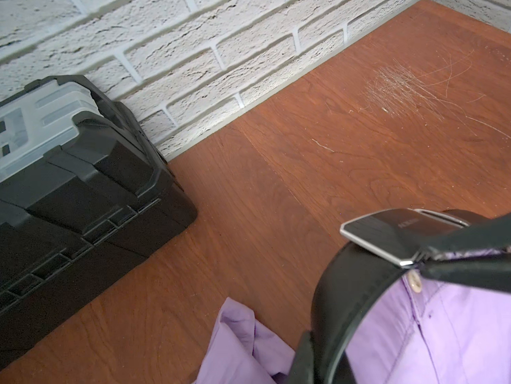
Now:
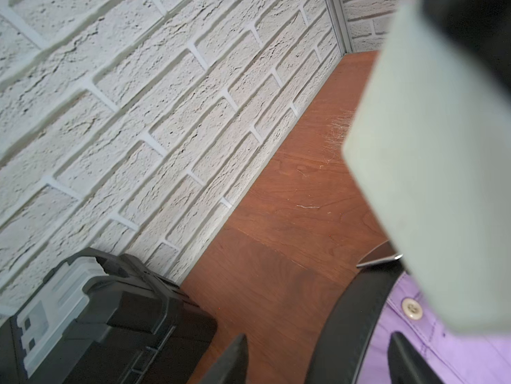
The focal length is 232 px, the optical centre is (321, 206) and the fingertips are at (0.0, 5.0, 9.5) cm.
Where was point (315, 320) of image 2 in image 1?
[292, 251]
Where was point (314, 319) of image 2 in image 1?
[291, 250]
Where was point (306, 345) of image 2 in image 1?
[277, 269]
